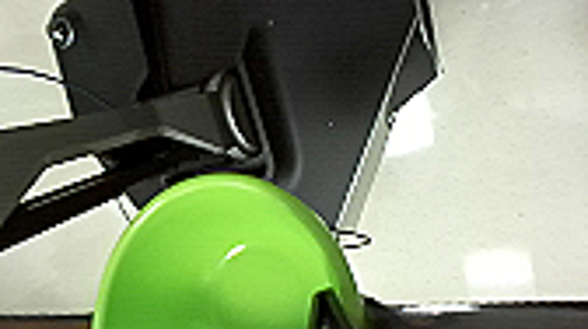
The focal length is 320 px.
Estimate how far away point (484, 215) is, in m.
0.70
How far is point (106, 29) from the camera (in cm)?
56.2
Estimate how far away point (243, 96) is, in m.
0.42
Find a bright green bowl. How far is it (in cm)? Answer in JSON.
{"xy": [218, 264], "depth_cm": 19.3}
